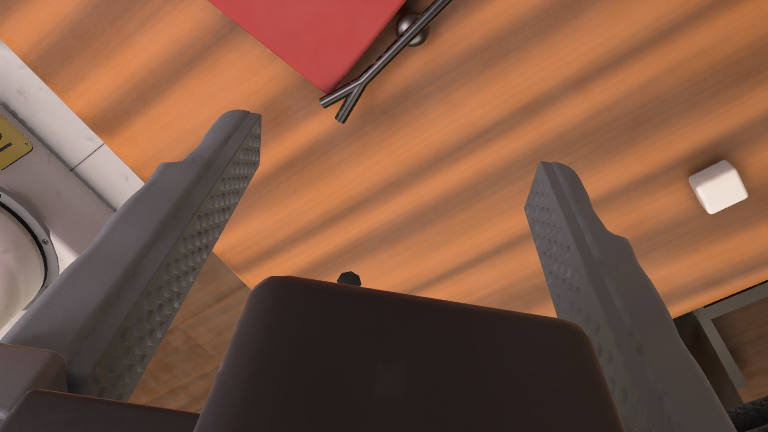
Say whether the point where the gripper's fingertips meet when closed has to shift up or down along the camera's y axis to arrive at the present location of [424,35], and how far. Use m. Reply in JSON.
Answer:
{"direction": "up", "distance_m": 0.099}

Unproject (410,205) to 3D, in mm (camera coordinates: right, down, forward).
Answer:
(21, -8, 441)

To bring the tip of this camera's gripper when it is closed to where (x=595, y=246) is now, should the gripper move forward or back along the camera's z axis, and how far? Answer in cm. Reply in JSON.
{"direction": "back", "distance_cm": 4.2}

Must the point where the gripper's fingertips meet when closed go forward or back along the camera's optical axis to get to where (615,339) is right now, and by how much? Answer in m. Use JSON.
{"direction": "back", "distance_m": 0.067}

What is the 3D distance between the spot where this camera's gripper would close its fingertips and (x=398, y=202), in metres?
0.27

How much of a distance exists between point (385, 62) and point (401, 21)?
27 millimetres

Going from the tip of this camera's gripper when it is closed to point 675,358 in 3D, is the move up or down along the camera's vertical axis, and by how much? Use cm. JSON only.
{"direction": "down", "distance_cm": 4.1}

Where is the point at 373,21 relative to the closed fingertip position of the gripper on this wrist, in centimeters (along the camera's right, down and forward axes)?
(-1.0, -10.5, 18.3)

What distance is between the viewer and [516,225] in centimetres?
44.2

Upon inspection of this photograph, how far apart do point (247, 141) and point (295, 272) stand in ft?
1.12

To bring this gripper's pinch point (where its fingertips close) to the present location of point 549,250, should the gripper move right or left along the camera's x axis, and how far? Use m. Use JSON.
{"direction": "right", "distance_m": 0.038}

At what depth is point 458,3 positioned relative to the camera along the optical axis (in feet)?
1.19

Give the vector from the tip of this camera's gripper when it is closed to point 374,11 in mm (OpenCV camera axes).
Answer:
(-10, -110, 180)

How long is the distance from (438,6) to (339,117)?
0.309 ft

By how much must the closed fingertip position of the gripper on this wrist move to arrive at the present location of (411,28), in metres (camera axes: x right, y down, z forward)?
(0.013, -0.100, 0.183)

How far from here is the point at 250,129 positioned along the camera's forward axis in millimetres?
152

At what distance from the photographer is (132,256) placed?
9.9cm

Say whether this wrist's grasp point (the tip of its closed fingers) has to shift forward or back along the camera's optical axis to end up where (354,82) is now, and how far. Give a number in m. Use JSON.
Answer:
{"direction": "forward", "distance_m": 0.197}

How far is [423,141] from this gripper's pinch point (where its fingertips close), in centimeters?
24.9

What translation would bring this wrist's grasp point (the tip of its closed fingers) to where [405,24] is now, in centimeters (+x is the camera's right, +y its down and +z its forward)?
(1.0, -10.4, 18.7)
